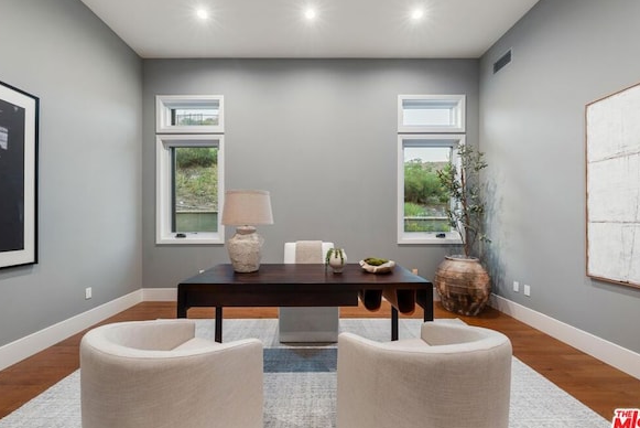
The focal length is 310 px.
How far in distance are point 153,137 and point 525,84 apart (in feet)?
14.9

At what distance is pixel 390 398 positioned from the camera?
1123mm

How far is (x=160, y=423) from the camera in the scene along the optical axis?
1001 mm

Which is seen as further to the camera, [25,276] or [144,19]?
[144,19]

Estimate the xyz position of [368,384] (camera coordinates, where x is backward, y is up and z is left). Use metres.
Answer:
(-1.20, -0.64, -0.18)

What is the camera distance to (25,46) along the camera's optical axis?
96.3 inches

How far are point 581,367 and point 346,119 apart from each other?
3427mm

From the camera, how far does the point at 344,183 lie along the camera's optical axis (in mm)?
4241

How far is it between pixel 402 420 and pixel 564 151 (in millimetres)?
2962

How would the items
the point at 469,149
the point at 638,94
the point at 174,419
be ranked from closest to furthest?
the point at 174,419
the point at 638,94
the point at 469,149

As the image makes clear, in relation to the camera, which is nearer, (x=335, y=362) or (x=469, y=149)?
(x=335, y=362)

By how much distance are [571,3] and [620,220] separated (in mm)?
1946

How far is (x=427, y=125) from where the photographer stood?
171 inches

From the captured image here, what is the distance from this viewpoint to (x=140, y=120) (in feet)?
13.5

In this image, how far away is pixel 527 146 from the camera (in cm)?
339

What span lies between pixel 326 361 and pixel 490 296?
2552mm

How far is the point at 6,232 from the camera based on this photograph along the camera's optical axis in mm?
2268

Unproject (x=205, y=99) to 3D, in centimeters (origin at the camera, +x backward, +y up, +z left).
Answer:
(-418, 154, 155)

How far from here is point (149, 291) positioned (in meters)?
4.14

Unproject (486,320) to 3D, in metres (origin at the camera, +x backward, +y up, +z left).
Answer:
(-3.46, -1.15, -1.80)

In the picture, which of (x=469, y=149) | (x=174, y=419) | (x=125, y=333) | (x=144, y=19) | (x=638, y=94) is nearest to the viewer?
(x=174, y=419)

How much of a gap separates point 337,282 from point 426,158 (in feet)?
10.3

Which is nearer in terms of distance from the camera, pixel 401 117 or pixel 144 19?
pixel 144 19
